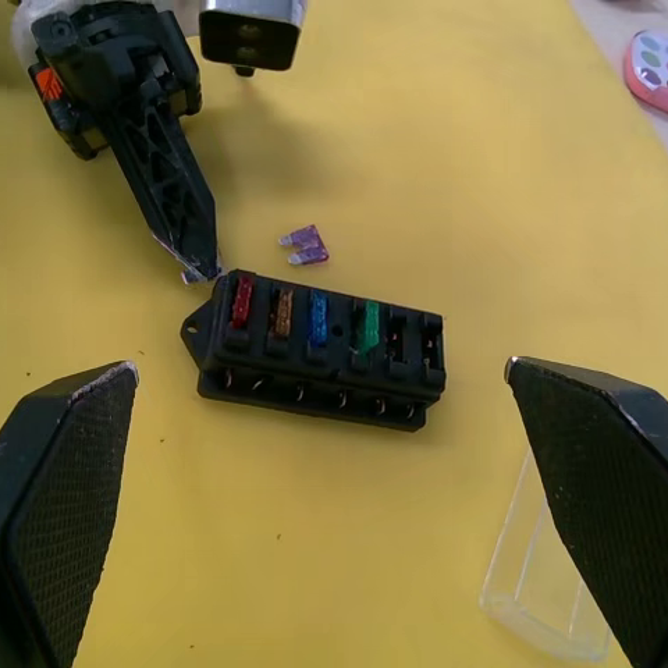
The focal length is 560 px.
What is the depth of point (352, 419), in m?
0.215
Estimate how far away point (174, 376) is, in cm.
21.7
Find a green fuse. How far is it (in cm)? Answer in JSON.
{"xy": [372, 312], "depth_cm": 21.1}
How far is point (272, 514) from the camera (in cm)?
20.3
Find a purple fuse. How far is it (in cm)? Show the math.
Position in the image: (309, 247)
Endpoints: (295, 231), (311, 263)
Apparent size = sqrt((311 - 295)**2 + (263 - 231)**2) = 36 px
Real size ~ 1.6 cm
Depth = focal length * real size / apparent size = 560 * 1.6 / 36 = 24.9 cm
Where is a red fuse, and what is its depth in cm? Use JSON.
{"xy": [244, 284], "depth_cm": 19.7}
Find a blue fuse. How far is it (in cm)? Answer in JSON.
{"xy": [319, 299], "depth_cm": 20.7}
